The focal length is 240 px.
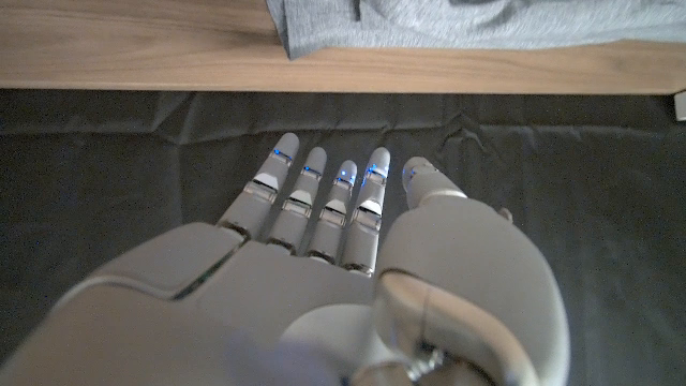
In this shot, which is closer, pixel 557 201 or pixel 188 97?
pixel 188 97

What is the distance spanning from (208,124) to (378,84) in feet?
0.738

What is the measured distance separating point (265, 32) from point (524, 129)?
15.70 inches

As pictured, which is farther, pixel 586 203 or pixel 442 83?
pixel 586 203

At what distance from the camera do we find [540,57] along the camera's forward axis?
0.281 m

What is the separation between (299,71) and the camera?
0.275 m

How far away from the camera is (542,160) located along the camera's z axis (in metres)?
0.378

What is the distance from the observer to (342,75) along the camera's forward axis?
0.950 ft

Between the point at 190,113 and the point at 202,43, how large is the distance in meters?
0.105

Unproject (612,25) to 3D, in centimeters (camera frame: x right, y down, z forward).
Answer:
(24.2, -14.2, 21.0)

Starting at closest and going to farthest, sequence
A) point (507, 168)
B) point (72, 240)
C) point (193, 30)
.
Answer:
point (193, 30), point (72, 240), point (507, 168)

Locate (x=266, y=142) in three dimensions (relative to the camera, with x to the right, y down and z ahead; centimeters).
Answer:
(-9.4, -6.8, 30.8)

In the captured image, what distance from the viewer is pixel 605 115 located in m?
0.407

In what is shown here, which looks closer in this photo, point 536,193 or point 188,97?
point 188,97

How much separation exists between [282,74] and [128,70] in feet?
0.526

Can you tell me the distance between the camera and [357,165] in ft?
1.055

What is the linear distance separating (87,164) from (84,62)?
0.108m

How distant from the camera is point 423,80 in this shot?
0.316 m

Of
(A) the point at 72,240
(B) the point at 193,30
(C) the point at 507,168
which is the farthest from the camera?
(C) the point at 507,168

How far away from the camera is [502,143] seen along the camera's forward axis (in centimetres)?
36.8

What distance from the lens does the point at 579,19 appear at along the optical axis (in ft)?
0.667

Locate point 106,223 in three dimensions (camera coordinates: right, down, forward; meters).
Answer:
(-0.274, 0.027, 0.281)

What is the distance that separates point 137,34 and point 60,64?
0.359 ft
